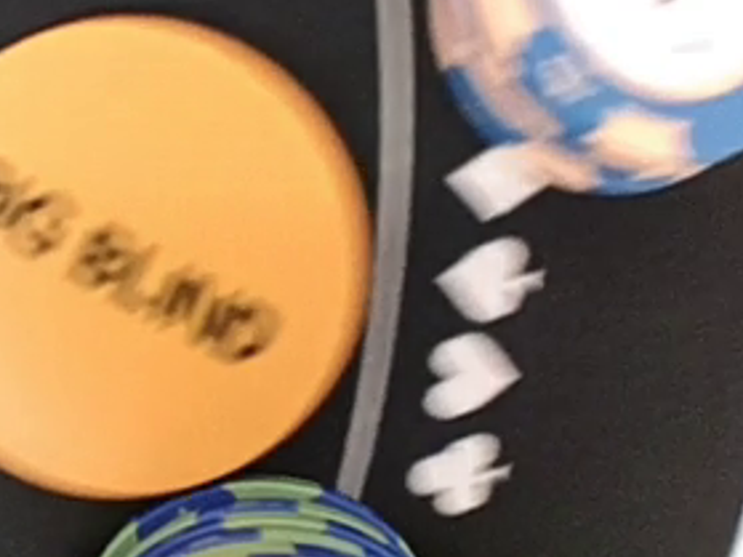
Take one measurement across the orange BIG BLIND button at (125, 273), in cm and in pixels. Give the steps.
Actual span ≈ 5.0 cm
Edges: (125, 17), (125, 497)
Apparent span = 497 - 17 = 480 px
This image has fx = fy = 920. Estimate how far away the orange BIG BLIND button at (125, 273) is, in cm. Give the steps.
Distance = focal length × actual span / apparent span = 920 × 5.0 / 480 = 9.6 cm
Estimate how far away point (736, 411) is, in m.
0.097
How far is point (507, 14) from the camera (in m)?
0.079
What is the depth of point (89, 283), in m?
0.092
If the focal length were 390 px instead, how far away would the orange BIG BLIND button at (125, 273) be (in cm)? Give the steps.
Distance = focal length × actual span / apparent span = 390 × 5.0 / 480 = 4.1 cm
